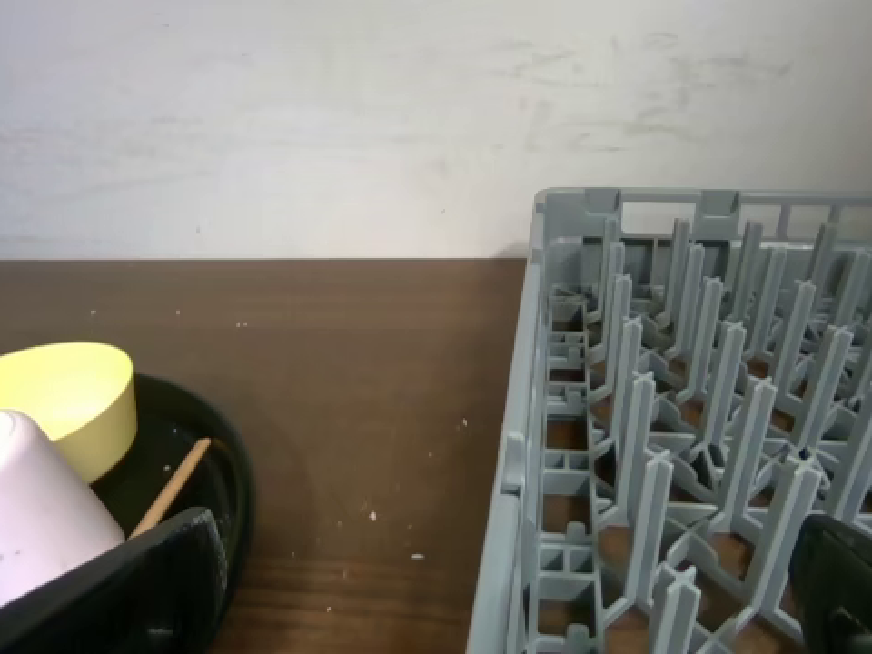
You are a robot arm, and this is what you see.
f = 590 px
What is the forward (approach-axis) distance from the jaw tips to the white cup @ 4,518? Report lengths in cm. 11.0
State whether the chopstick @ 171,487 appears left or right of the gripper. left
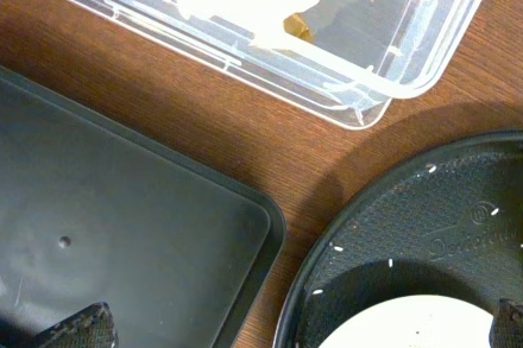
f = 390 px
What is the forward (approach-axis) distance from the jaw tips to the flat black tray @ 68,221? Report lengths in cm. 15.9
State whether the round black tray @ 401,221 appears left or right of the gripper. right
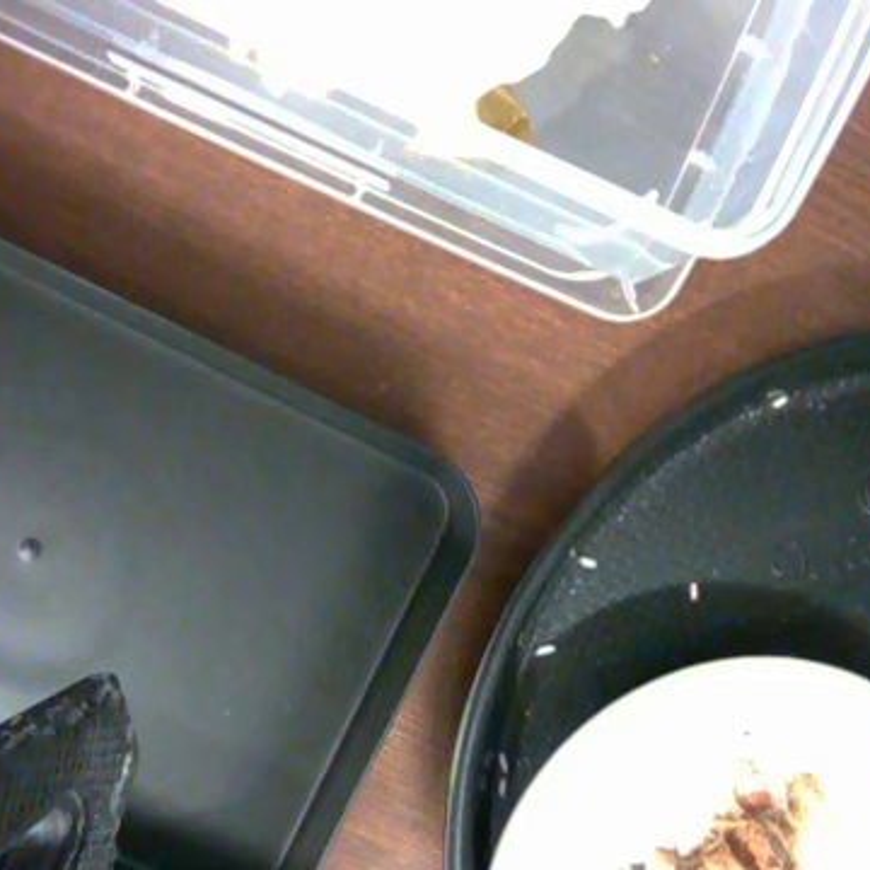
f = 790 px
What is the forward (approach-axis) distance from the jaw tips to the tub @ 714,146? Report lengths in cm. 23.7
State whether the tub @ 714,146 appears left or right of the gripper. right
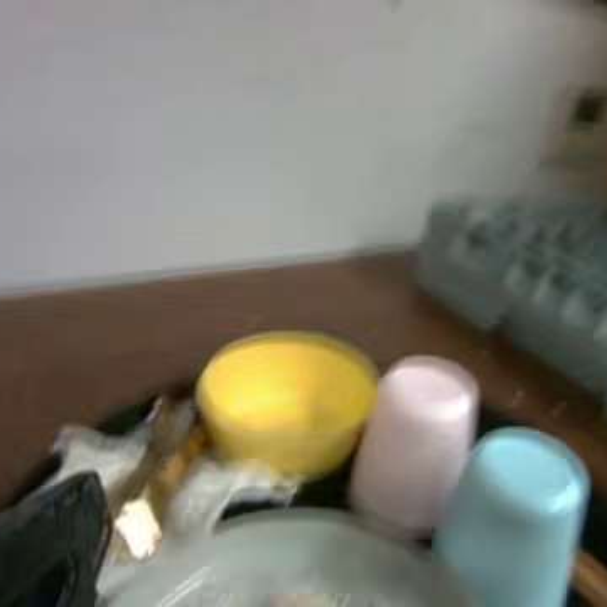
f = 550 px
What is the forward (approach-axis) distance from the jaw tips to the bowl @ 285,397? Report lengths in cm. 27.9
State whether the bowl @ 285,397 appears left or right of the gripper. left
